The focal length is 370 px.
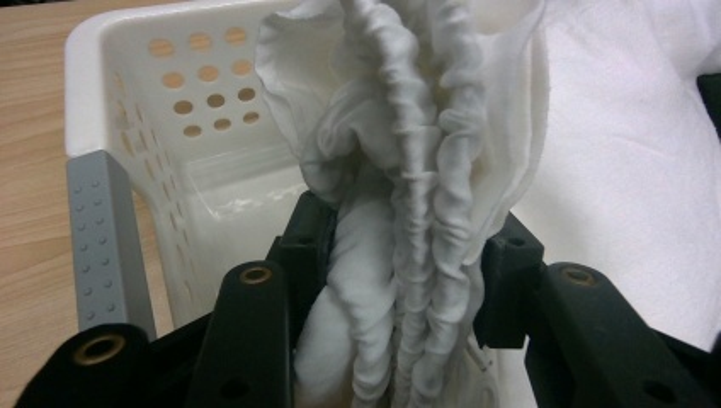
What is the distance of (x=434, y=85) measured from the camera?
0.072 m

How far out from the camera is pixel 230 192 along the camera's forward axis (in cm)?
19.4

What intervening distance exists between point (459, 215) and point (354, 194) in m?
0.032

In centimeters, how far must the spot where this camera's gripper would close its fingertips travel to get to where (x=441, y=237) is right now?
4.0

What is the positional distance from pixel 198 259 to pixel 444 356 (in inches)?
5.33

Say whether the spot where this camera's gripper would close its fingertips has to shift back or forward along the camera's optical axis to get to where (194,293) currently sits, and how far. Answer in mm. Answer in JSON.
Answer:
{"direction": "forward", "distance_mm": 44}

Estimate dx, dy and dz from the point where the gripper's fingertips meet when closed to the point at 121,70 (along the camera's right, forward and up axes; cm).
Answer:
(-10.2, 2.7, 5.8)

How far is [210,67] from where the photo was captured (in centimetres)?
16.1

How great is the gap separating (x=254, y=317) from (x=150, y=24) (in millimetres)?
132

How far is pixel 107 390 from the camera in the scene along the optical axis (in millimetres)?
50

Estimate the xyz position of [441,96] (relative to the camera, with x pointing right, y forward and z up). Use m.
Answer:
(0.016, 0.071, 0.021)

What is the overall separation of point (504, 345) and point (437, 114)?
0.050m

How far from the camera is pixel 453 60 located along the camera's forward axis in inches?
2.68

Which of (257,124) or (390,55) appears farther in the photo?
(257,124)

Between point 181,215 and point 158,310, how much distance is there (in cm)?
4.3

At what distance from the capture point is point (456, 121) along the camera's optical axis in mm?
67

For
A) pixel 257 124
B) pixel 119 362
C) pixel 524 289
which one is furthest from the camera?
pixel 257 124

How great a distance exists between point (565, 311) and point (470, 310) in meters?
0.019

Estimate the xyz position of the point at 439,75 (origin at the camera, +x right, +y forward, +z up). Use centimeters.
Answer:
(1.6, 7.1, 2.5)

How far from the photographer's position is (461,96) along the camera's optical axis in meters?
0.067

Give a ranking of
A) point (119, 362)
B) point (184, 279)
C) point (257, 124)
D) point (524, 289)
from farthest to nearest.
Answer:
point (257, 124)
point (184, 279)
point (524, 289)
point (119, 362)

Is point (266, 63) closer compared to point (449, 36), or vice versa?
point (449, 36)

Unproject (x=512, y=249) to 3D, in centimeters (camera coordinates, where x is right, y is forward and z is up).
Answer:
(3.1, 7.5, -0.9)

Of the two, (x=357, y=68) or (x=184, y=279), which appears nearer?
(x=357, y=68)

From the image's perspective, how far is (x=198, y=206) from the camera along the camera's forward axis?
0.618 feet

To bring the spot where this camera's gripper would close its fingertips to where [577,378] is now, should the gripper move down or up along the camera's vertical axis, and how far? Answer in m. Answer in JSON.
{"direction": "down", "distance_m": 0.019}

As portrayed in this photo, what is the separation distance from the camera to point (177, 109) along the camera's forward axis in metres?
0.171
